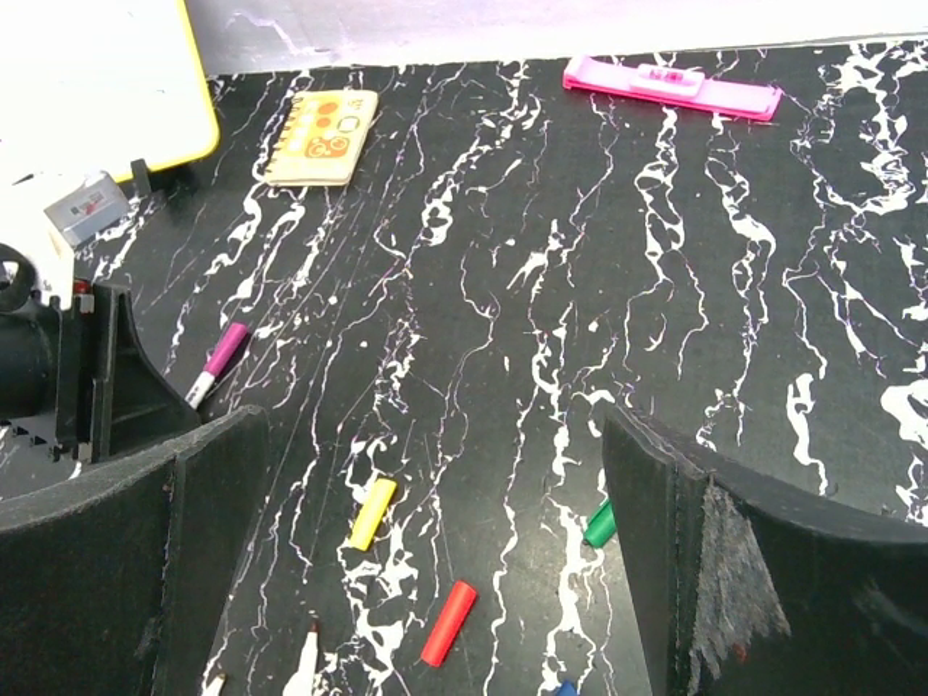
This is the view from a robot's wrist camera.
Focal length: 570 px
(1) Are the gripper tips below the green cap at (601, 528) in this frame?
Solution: No.
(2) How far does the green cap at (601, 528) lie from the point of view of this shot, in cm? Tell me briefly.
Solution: It's 29.7 cm away.
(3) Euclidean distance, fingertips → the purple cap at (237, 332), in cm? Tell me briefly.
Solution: About 31.0 cm.
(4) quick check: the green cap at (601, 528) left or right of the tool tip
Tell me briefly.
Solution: The answer is right.
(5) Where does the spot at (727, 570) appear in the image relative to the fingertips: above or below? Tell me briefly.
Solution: In the image, the spot at (727, 570) is below the fingertips.
